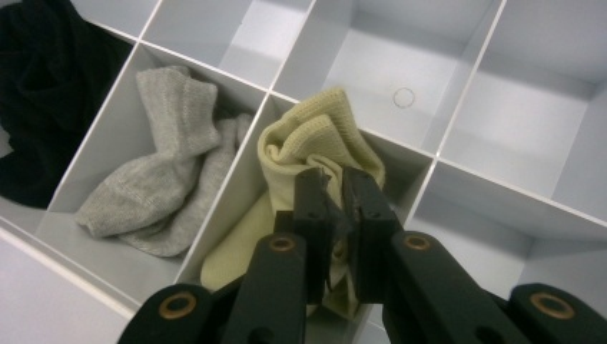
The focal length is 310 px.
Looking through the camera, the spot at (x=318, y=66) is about 5.8 inches away.
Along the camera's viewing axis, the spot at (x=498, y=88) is 6.0 inches out.
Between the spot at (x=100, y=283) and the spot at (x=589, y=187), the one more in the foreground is the spot at (x=100, y=283).
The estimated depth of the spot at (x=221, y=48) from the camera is 6.7 inches.
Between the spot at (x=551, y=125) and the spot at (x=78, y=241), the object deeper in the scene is the spot at (x=551, y=125).
